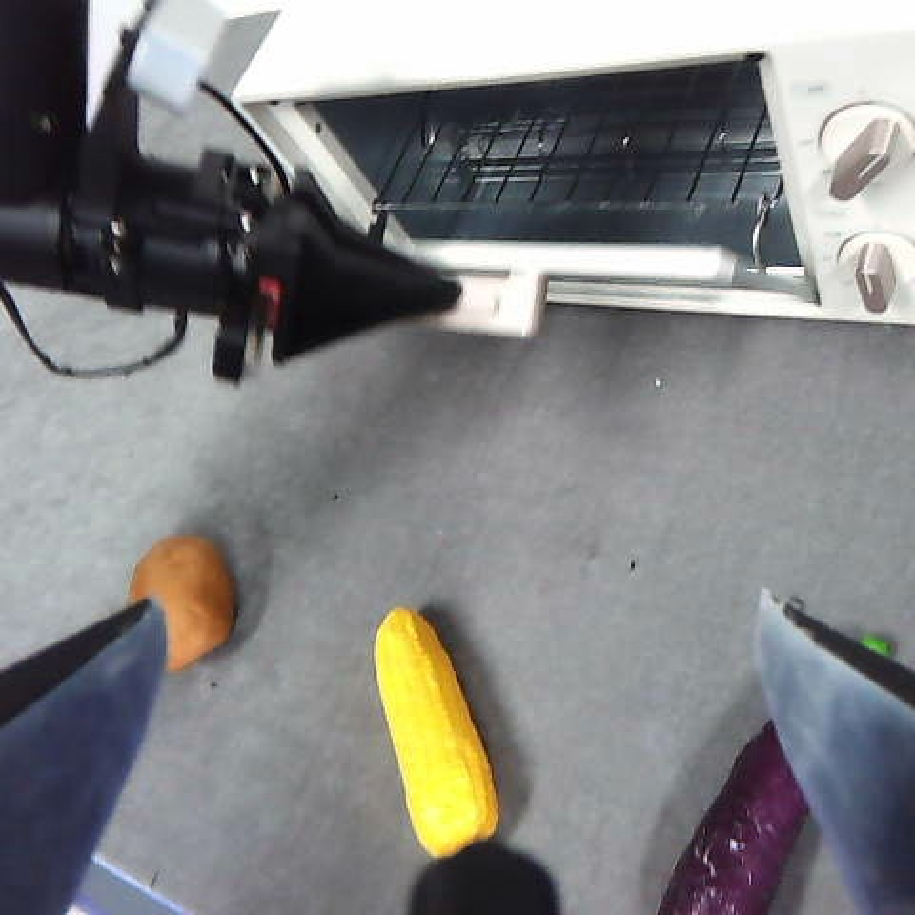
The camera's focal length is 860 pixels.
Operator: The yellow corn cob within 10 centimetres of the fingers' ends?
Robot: no
